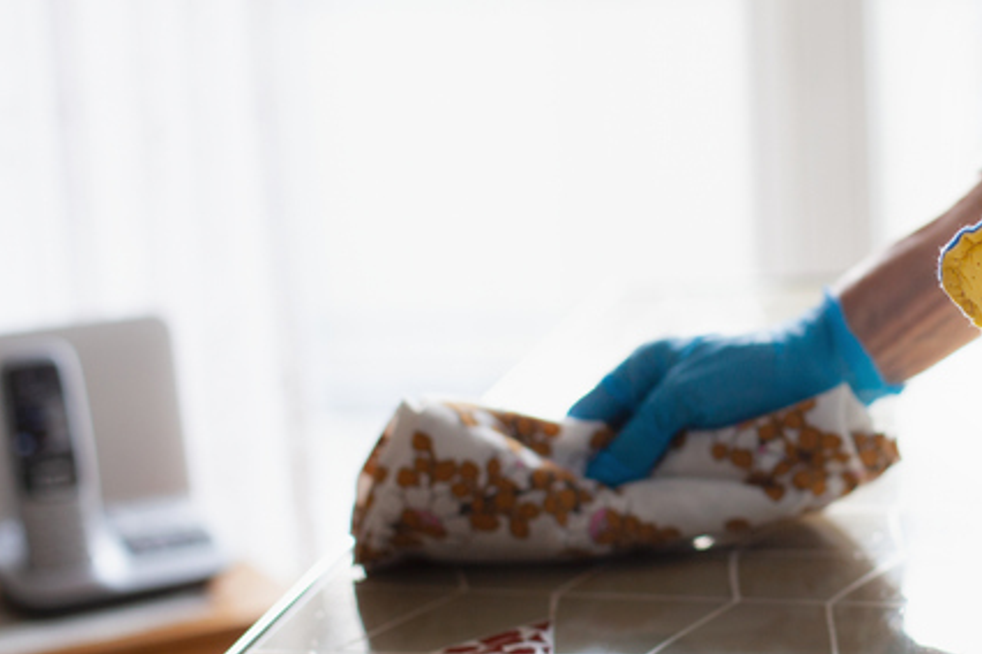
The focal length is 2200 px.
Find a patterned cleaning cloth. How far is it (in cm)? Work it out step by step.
Position in the image: (582, 516)
Edge pixels: (356, 503), (895, 457)
Apparent span = √((895 - 356)² + (503 - 457)²) = 541 px
Real span ≈ 24.1 cm
Depth = focal length × real span / apparent span = 2200 × 24.1 / 541 = 98.0 cm
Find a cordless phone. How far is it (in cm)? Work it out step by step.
Position in the image: (72, 500)
Edge pixels: (1, 358), (127, 595)
Apparent span = √((127 - 1)² + (595 - 358)²) = 268 px
Real span ≈ 20.0 cm
Depth = focal length × real span / apparent span = 2200 × 20.0 / 268 = 164.2 cm
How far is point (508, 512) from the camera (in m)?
0.966
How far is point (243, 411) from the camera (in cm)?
230.6
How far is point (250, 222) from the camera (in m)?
2.271
